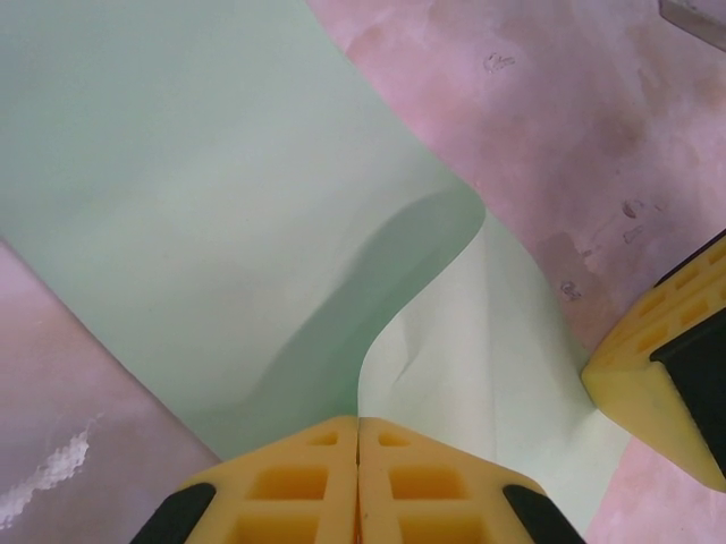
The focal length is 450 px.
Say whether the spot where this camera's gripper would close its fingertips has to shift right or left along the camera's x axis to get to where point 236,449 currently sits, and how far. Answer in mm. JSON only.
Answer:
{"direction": "left", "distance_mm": 27}

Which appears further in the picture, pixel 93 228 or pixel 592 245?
pixel 592 245

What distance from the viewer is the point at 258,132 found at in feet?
0.373

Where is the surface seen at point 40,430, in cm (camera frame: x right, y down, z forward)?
(-6.2, 3.0, 8.7)

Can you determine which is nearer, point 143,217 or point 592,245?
point 143,217

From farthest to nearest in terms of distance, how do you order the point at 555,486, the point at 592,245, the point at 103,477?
the point at 592,245 → the point at 555,486 → the point at 103,477

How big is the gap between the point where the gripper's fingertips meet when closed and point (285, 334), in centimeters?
3.0

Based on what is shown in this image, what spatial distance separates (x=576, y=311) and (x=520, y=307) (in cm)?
2.4

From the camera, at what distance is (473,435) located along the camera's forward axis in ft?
0.389

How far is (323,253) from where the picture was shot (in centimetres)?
11.4

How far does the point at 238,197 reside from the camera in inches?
4.29

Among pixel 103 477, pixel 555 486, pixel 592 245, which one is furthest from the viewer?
pixel 592 245

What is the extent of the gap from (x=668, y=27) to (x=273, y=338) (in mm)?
213

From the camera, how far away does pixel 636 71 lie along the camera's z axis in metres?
0.176

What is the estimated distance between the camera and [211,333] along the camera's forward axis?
101 mm

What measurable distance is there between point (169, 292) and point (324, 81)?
0.071 m

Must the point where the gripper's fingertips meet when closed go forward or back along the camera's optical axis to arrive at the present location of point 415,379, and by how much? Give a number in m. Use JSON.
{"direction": "forward", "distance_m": 0.021}

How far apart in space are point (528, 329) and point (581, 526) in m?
0.059

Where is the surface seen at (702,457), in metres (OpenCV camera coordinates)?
(0.076, 0.040, 0.096)

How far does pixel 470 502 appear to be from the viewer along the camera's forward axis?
0.196 feet

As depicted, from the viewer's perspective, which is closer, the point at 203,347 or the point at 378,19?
the point at 203,347

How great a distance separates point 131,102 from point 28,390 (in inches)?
2.61

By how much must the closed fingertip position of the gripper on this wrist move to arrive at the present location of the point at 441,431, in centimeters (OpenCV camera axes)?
(2.2, 0.6, 2.2)

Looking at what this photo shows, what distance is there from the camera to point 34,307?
90mm

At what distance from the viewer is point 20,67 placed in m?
0.096

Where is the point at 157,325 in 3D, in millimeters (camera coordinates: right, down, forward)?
(-43, 11, 97)

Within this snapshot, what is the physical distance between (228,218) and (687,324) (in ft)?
0.354
